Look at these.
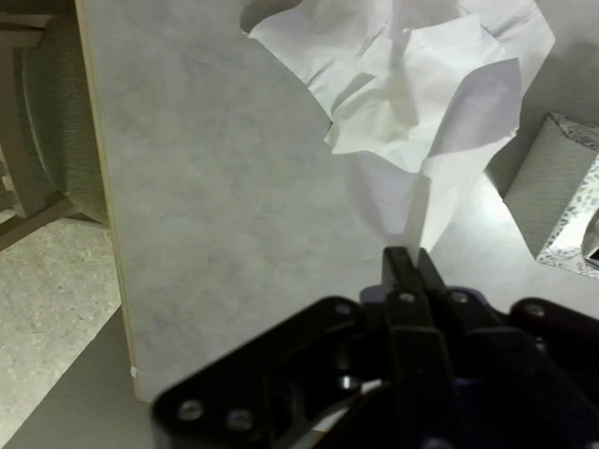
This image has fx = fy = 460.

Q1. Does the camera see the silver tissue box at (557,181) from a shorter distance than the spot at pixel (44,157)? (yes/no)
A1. Yes.

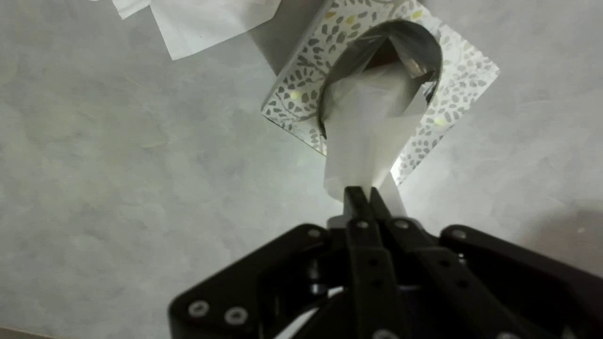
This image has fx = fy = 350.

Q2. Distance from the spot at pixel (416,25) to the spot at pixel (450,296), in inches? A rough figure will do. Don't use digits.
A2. Seven inches.

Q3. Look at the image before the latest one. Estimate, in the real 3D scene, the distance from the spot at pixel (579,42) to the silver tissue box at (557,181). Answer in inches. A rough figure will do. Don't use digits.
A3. Six inches.

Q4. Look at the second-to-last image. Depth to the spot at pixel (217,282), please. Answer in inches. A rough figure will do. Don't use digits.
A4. Twenty-six inches.

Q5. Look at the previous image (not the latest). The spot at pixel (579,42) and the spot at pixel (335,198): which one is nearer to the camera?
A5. The spot at pixel (579,42).

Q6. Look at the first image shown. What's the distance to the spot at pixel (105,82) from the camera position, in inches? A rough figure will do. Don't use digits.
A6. Twenty-two inches.

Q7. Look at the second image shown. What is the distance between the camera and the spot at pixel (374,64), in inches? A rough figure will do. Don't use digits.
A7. Eight inches.

